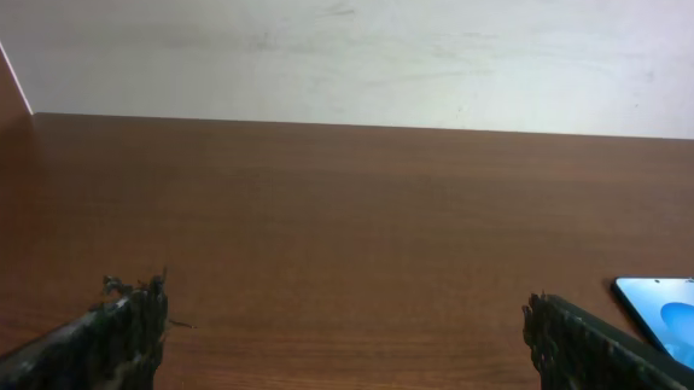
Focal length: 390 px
To line the gripper up with the phone at (687, 322), it should move 25.4 cm to the right and 16.1 cm down.
Projected onto the approach axis, the distance from the fingertips to the phone at (687, 322) comes to 14.6 cm.
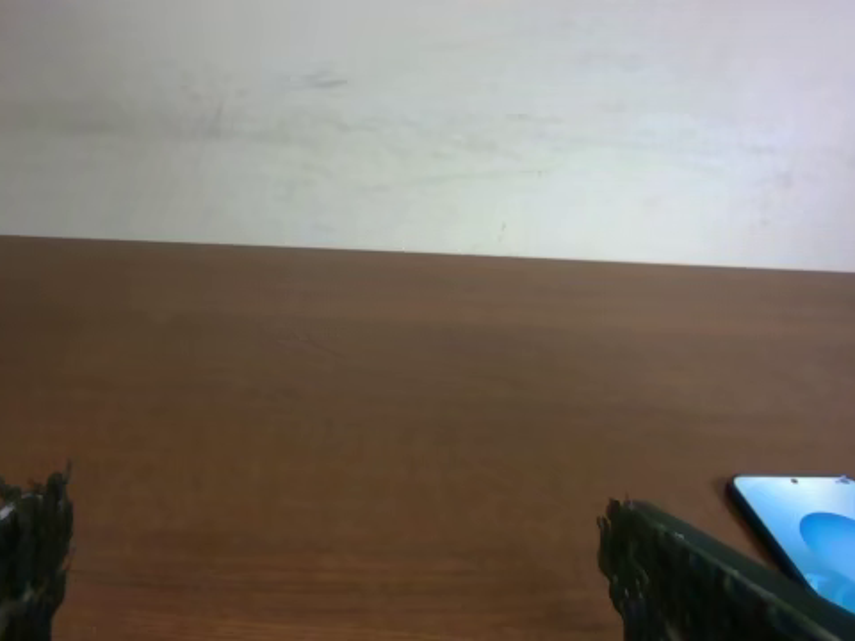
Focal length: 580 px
To line the gripper up with the phone at (839, 543), it should move 25.5 cm to the right and 16.2 cm down.
Projected onto the approach axis, the distance from the fingertips to the phone at (839, 543) comes to 14.6 cm.
